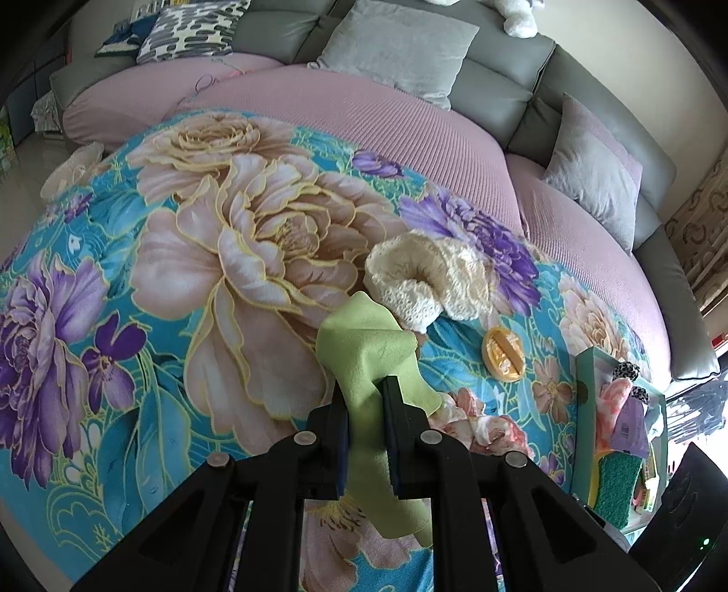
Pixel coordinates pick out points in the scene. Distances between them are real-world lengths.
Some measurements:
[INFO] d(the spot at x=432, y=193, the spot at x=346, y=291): 20.5 centimetres.
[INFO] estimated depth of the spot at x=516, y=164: 65.1 centimetres.
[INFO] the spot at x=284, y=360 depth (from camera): 18.2 centimetres.
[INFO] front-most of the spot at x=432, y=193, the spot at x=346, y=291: The spot at x=346, y=291.
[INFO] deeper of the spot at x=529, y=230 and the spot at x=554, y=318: The spot at x=529, y=230.
